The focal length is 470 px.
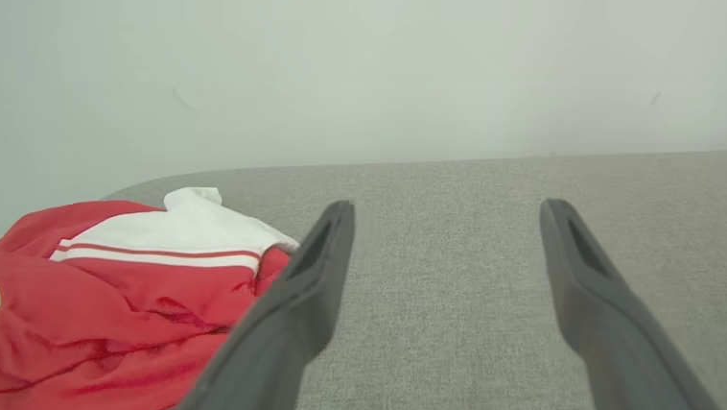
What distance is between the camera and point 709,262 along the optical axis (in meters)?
0.253

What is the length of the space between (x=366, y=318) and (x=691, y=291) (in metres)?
0.186

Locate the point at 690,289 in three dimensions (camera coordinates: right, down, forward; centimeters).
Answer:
(18.7, 4.9, 23.9)

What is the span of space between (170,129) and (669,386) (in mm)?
647

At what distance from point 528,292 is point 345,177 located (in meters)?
0.216

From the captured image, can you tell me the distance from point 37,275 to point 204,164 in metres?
0.366

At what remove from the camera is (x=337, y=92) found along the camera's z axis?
57.3cm

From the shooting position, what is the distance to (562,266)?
85mm

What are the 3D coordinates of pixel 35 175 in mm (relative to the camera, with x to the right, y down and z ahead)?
(-436, -40, 691)

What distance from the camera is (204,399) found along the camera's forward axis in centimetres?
6.3

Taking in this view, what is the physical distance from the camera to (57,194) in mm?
702

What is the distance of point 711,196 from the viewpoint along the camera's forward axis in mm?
315

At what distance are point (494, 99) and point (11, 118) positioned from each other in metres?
0.611

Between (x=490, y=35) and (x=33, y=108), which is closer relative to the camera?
(x=490, y=35)

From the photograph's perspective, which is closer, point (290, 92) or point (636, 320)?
point (636, 320)

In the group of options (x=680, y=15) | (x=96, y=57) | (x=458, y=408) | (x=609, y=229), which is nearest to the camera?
(x=458, y=408)

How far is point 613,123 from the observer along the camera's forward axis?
53.9cm

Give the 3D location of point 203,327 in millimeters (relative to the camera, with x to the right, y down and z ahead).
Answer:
(-83, 65, 263)

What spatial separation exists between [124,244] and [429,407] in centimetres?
21.4

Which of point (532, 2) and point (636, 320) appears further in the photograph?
point (532, 2)

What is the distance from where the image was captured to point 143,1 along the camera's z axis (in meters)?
0.556

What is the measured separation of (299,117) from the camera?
0.596m

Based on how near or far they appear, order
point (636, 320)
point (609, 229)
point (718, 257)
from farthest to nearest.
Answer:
point (609, 229) → point (718, 257) → point (636, 320)
